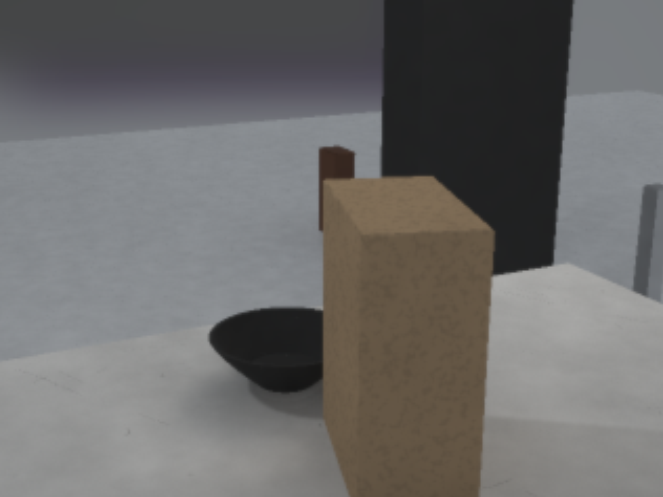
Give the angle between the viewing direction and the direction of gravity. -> roughly 72 deg
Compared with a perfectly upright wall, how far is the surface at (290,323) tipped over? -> roughly 41 deg
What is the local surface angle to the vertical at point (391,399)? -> roughly 0 deg
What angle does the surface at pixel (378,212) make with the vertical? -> roughly 90 deg
